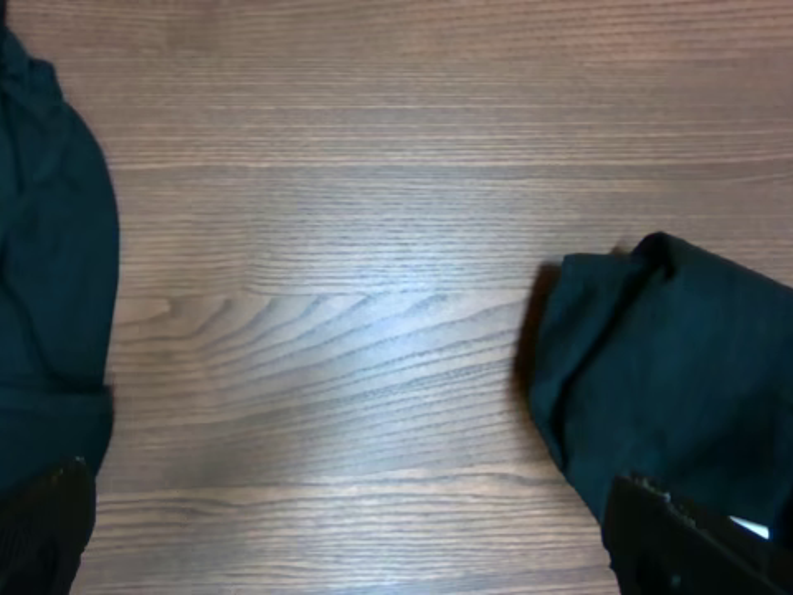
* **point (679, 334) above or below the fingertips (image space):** above
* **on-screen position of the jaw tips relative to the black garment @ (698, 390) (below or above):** below
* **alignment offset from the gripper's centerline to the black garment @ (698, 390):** right by 0.225 metres; down by 0.134 metres
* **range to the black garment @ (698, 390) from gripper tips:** 0.338 metres
